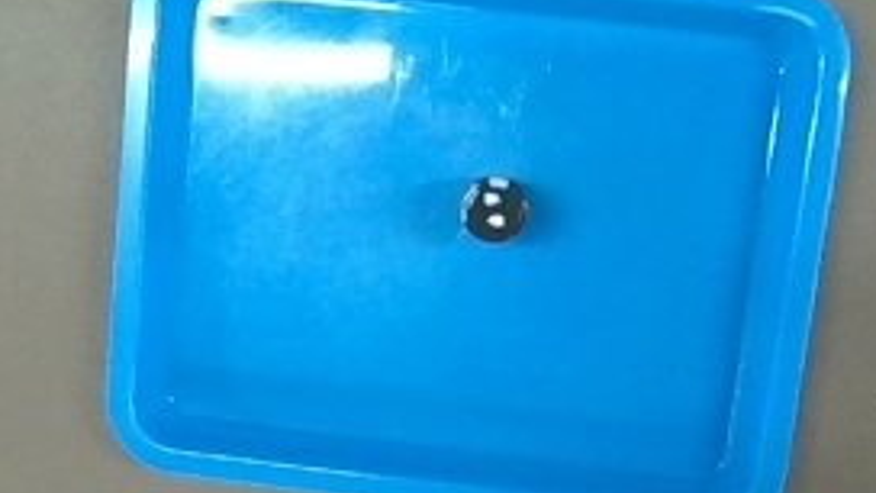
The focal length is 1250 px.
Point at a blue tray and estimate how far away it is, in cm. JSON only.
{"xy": [326, 323], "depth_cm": 63.1}
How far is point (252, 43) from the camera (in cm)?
60.9
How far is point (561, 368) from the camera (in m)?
0.628
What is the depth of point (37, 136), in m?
0.625
